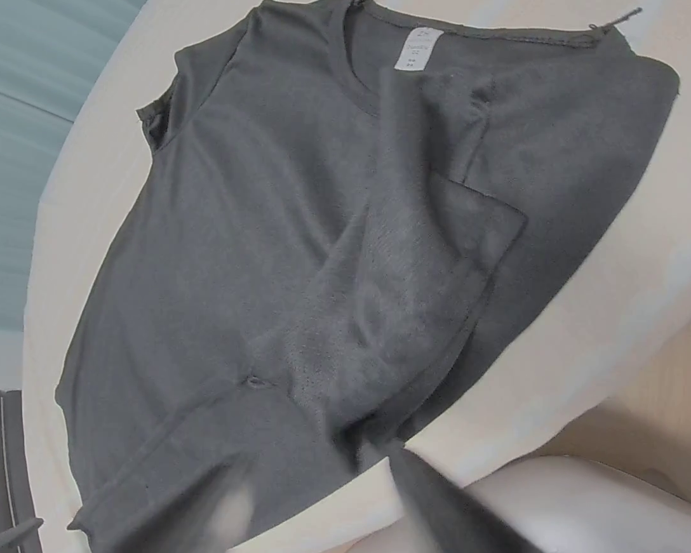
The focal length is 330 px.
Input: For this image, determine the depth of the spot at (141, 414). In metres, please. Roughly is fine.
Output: Roughly 0.23 metres.
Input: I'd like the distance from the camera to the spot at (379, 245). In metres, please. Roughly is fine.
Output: Roughly 0.13 metres.
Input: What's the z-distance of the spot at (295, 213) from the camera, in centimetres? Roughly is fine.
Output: Roughly 19 centimetres.
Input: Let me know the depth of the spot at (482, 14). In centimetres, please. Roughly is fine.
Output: Roughly 15 centimetres.
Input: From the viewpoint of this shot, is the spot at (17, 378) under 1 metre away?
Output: No.
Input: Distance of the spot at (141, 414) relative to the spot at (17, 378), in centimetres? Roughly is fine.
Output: Roughly 237 centimetres.
